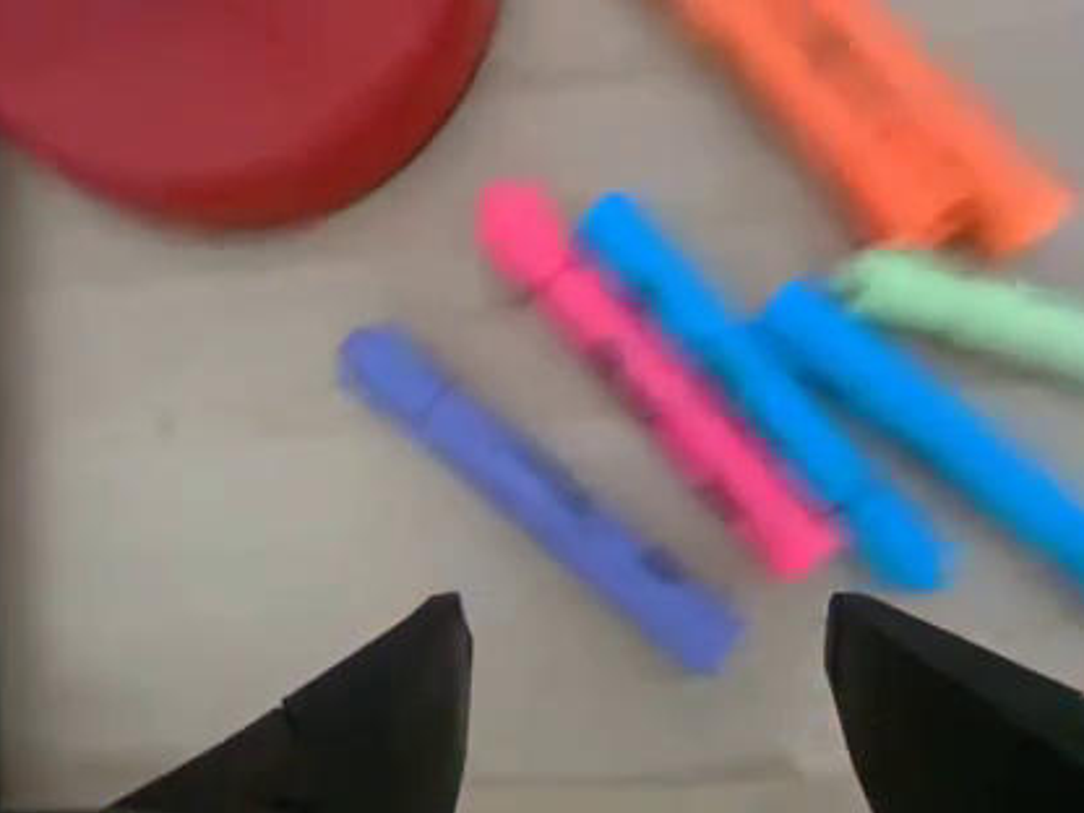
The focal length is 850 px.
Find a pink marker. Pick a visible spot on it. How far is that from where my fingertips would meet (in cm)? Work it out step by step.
Where the fingertips would meet: at (643, 626), depth ≈ 11.0 cm
Pink marker: at (717, 454), depth ≈ 21.1 cm
Forward = object depth − fingertip depth = 21.1 − 11.0 = 10.1 cm
Right of the fingertips ≈ 2.8 cm
Down from the fingertips ≈ -2.5 cm
Total distance = √(forward² + right² + down²) = √(10.1² + 2.8² + (-2.5)²) = 10.8 cm
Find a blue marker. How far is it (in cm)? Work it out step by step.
Location: (392, 373)
Edges: (348, 336), (726, 655)
Apparent size = √((726 − 348)² + (655 − 336)²) = 495 px
True size ≈ 12.9 cm
Distance = focal length × true size / apparent size = 850 × 12.9 / 495 = 22.2 cm
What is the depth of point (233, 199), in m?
0.221
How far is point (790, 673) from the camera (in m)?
0.222
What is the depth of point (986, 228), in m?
0.212
